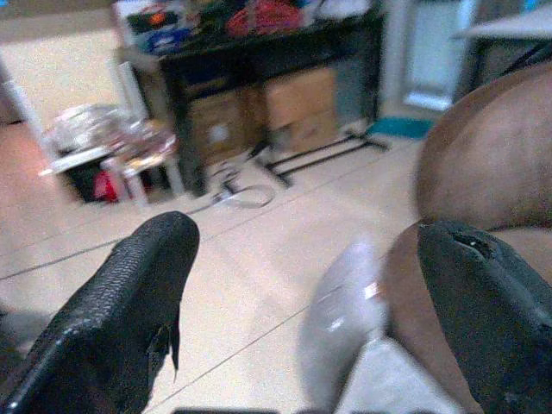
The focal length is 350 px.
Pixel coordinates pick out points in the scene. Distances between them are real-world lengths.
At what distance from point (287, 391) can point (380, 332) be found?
16.02 inches

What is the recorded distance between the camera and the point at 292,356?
99.5 centimetres

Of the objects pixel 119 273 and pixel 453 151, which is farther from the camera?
pixel 453 151

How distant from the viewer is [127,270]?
0.068 metres

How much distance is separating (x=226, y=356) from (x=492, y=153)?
861 millimetres

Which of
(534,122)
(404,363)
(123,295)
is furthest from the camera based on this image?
(534,122)

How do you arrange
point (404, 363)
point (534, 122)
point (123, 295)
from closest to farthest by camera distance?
point (123, 295) < point (404, 363) < point (534, 122)

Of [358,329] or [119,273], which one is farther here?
[358,329]

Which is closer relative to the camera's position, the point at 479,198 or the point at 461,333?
the point at 461,333

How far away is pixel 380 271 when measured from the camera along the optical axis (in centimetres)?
76.2

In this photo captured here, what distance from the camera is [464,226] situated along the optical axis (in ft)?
0.291

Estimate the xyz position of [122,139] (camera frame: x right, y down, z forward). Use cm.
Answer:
(-69.3, -30.0, 152.6)

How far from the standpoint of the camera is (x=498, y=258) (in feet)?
0.244

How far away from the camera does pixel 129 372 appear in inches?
2.54

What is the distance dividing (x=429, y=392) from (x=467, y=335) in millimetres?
553

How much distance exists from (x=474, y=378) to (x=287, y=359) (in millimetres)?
997

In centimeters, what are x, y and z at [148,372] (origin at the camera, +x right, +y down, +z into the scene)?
(-2.7, 3.3, 7.1)

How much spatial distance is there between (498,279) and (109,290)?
0.074 metres

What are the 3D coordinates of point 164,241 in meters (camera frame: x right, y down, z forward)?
(-0.026, 0.007, 0.079)

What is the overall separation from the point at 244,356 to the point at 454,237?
40.54 inches

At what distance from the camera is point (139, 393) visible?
68 mm

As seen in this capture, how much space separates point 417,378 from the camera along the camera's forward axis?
1.822 feet

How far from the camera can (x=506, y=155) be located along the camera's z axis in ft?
2.377
